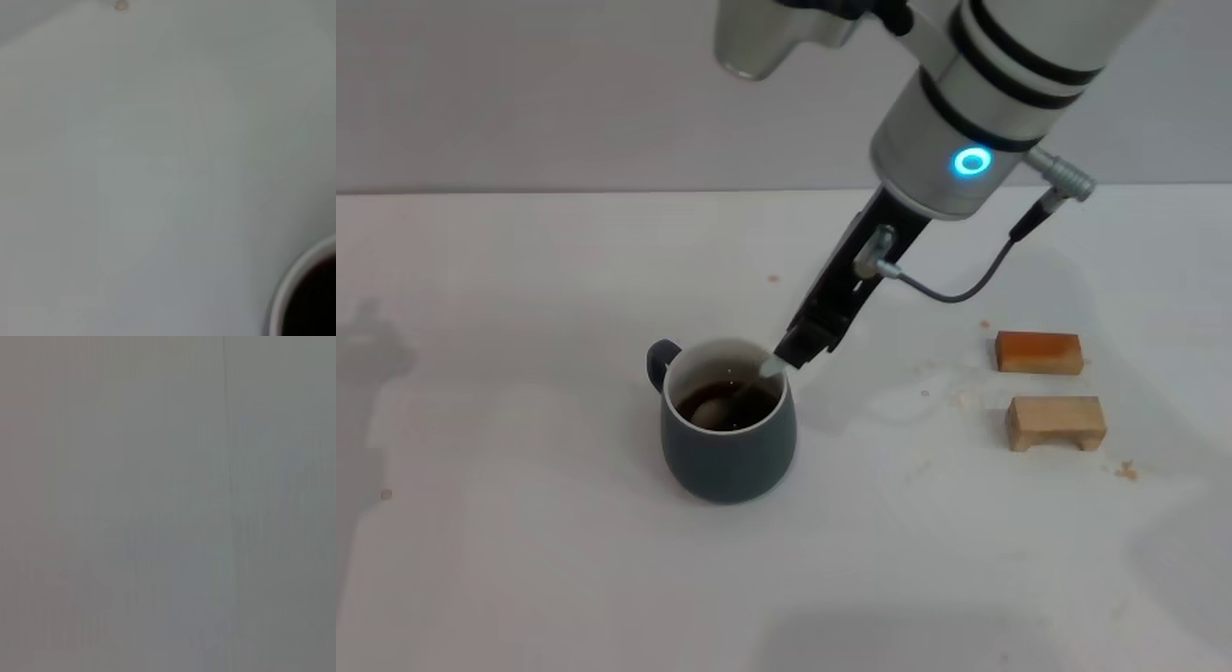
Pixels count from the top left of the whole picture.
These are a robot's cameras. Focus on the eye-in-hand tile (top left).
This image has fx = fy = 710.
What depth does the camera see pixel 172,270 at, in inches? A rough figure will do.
approx. 14 in
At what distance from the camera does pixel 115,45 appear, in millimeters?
approx. 410 mm
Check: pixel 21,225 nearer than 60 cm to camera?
yes
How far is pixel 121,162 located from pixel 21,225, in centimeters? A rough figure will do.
approx. 6 cm
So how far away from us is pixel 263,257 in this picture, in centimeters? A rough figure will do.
approx. 35 cm
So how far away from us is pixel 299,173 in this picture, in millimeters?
approx. 362 mm
